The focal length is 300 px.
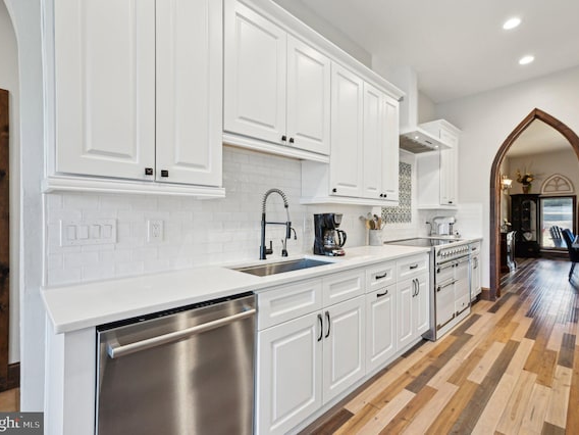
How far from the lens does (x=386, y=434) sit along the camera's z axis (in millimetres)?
1705

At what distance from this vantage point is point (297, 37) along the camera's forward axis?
206 cm

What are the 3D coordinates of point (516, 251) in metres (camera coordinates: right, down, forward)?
(6.68, 1.01, 8.55)

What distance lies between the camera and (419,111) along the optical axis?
14.7 feet

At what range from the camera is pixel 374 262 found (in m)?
2.20

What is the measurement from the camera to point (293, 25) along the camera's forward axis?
6.60 ft

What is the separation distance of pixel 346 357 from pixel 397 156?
209cm

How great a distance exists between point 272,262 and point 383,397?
1202 millimetres

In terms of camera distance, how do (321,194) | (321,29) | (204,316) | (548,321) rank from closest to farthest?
(204,316)
(321,194)
(321,29)
(548,321)

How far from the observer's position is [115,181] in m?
1.35

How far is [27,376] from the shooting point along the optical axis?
1393mm

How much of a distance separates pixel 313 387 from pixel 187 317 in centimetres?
98

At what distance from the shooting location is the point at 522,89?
13.3ft

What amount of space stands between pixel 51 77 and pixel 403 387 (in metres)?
2.69

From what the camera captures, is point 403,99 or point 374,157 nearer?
point 374,157

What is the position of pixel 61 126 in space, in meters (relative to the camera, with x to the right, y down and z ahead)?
(-0.90, -0.36, 1.22)

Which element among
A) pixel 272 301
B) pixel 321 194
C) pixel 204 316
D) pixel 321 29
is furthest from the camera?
pixel 321 29

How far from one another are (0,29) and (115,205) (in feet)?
5.79

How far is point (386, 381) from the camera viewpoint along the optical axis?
2.24 meters

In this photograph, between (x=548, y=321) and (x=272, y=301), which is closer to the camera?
(x=272, y=301)

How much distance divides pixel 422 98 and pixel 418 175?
4.08 ft

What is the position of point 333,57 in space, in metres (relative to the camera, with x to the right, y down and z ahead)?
(0.35, -1.26, 2.35)

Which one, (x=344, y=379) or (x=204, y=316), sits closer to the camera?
(x=204, y=316)
